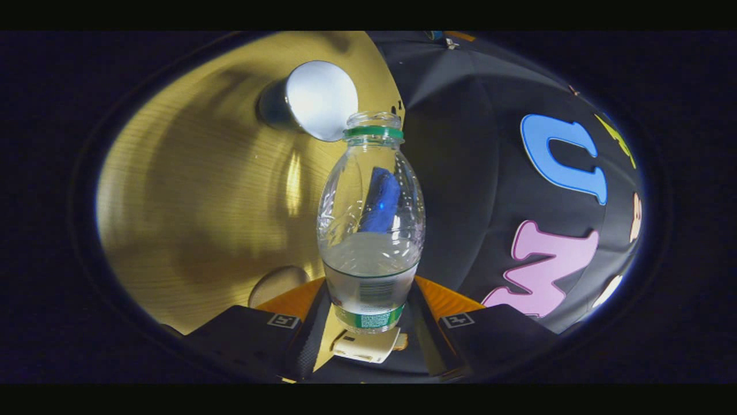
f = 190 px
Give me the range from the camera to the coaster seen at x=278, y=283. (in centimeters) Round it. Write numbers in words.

Twelve centimetres

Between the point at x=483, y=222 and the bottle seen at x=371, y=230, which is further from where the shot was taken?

The point at x=483, y=222

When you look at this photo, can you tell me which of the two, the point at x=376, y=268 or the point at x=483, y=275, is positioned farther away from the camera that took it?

The point at x=483, y=275

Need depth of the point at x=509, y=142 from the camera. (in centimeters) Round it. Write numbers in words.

Thirty-three centimetres

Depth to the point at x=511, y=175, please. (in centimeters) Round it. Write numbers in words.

Thirty-five centimetres

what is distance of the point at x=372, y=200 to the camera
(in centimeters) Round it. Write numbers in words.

Nine centimetres

